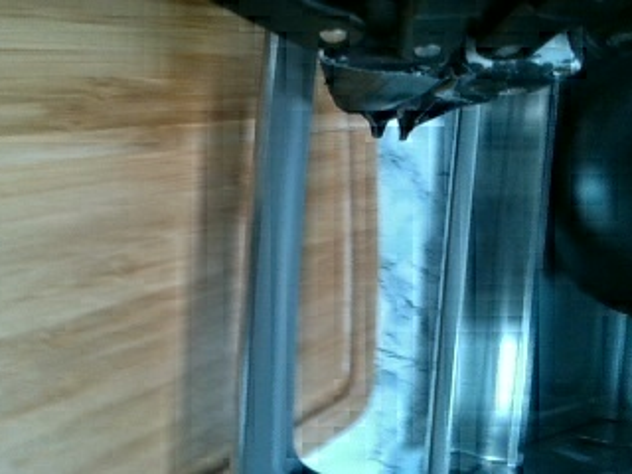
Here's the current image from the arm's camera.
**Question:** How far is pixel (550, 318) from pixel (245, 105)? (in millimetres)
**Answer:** 264 millimetres

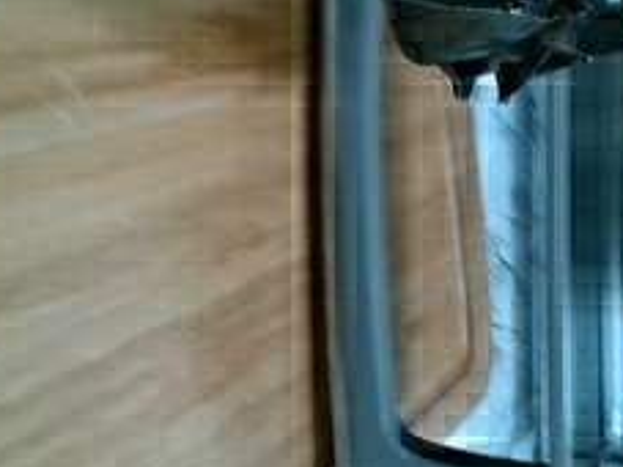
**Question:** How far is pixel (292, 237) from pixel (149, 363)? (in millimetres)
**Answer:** 57 millimetres

